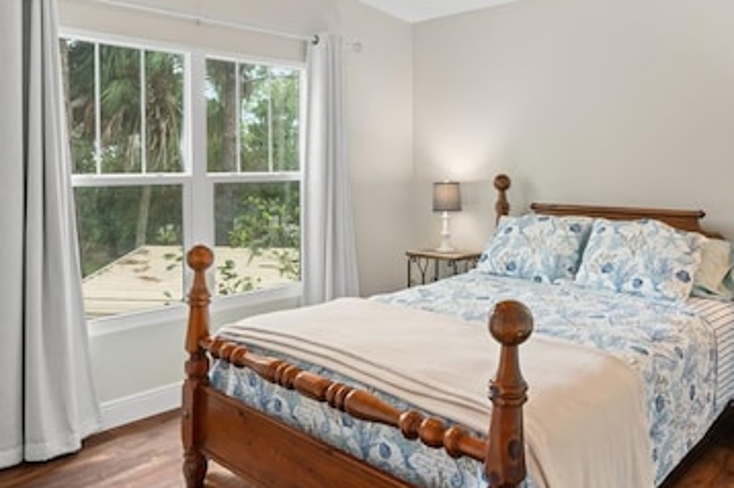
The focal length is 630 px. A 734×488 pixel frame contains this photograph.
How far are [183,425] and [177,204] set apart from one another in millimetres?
1349

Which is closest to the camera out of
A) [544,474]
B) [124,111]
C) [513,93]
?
[544,474]

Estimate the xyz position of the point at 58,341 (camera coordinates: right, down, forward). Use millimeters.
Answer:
(-1412, 434, 3154)

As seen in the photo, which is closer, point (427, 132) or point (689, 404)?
point (689, 404)

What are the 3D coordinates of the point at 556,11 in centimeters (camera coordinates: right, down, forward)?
(124, -151, 389)

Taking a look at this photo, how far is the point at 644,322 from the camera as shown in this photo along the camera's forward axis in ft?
8.53

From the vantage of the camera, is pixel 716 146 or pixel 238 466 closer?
pixel 238 466

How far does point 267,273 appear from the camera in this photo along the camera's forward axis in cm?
419

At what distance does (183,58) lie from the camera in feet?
11.9

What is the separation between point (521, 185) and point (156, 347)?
8.06 feet

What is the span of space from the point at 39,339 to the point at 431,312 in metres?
1.77

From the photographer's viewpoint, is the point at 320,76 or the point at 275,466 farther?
the point at 320,76

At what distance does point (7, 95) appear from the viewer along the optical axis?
9.52 ft

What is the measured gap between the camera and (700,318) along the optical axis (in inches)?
107

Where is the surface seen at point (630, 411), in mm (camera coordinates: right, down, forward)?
(845, 528, 2015)

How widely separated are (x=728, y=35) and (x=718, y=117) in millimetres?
444

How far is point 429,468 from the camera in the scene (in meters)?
1.87

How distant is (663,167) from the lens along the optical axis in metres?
3.51

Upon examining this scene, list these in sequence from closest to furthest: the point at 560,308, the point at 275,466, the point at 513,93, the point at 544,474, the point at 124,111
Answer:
the point at 544,474 → the point at 275,466 → the point at 560,308 → the point at 124,111 → the point at 513,93

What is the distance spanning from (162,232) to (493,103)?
231 cm

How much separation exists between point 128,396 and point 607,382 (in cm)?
258

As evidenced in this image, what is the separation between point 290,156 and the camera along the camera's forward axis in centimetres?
420

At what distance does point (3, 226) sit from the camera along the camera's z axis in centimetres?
295
